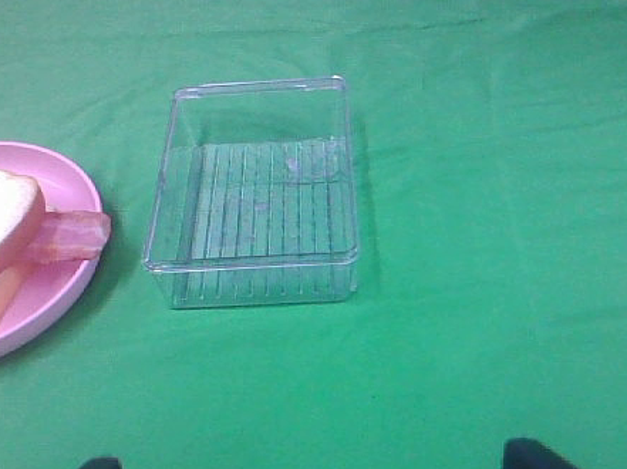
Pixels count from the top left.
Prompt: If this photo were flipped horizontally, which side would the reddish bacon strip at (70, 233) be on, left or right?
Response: Right

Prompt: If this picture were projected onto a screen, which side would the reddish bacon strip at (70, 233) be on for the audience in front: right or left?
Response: Left

